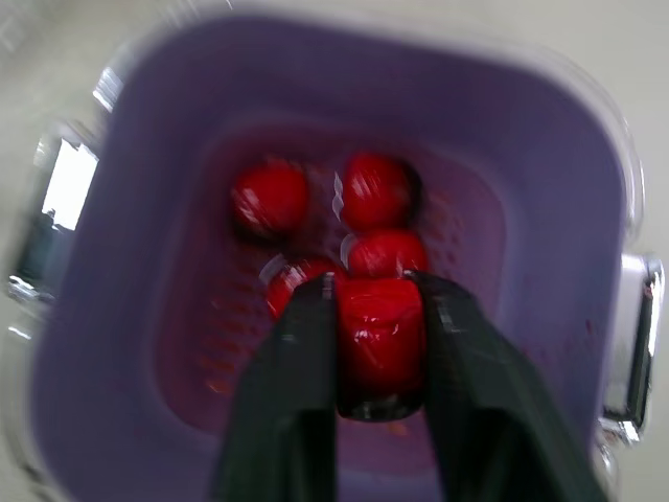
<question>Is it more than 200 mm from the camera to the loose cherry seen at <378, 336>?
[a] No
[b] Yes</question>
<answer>[a]</answer>
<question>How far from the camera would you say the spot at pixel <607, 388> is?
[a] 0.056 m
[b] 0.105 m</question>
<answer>[b]</answer>
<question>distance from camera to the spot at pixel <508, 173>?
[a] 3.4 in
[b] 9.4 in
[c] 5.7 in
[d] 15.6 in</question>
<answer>[c]</answer>
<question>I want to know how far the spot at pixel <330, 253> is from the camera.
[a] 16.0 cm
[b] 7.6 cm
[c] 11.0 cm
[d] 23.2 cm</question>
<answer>[a]</answer>
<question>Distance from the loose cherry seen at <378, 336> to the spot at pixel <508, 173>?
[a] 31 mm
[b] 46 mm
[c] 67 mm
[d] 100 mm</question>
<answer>[d]</answer>
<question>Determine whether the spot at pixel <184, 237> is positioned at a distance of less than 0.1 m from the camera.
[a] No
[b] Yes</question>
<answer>[a]</answer>
